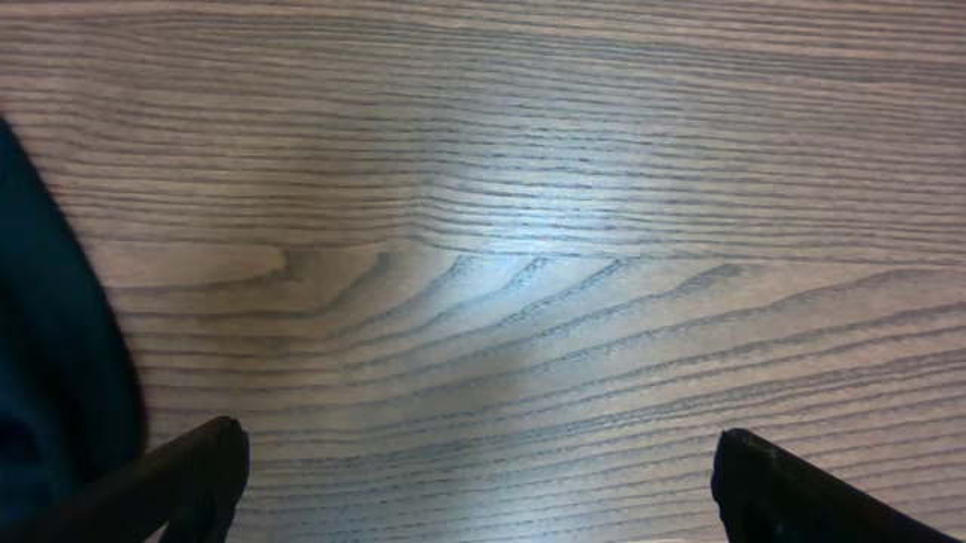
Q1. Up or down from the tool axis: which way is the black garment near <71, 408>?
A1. down

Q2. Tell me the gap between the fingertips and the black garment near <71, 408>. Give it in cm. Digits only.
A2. 15.0

